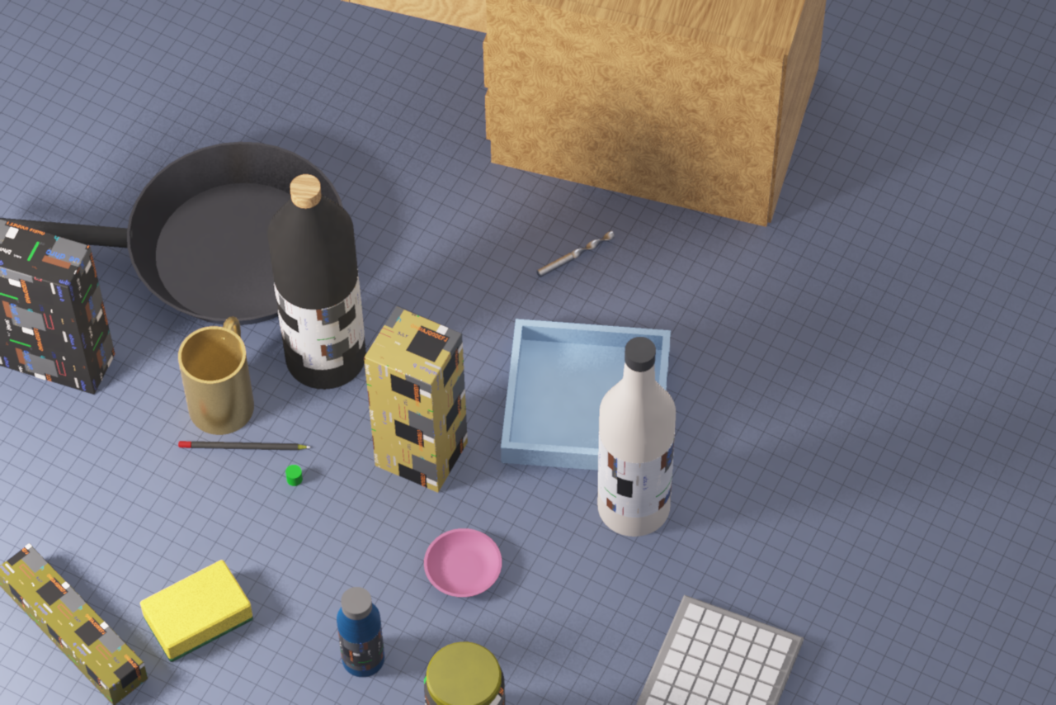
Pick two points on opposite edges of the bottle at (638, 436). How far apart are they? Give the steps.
Real size: about 7.5 cm
Edges: (599, 435), (674, 438)
Size in the image = sqrt((674 - 599)^2 + (438 - 435)^2) = 75 px
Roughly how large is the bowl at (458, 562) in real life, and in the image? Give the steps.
Real size: about 7.9 cm
Edges: (424, 562), (501, 562)
Size in the image = 501 - 424 = 77 px
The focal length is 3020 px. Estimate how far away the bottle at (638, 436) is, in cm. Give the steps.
Distance from the camera = focal length * real size / size in the image = 3020 * 7.5 / 75 = 302.0 cm
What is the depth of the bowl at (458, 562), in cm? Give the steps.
Distance from the camera = focal length * real size / size in the image = 3020 * 7.9 / 77 = 309.8 cm
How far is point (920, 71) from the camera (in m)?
3.472
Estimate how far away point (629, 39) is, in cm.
315.0
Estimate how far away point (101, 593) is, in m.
3.116
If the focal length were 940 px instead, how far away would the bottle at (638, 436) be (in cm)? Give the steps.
Distance from the camera = focal length * real size / size in the image = 940 * 7.5 / 75 = 94.0 cm
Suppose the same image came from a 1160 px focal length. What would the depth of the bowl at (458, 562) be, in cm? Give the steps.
Distance from the camera = focal length * real size / size in the image = 1160 * 7.9 / 77 = 119.0 cm
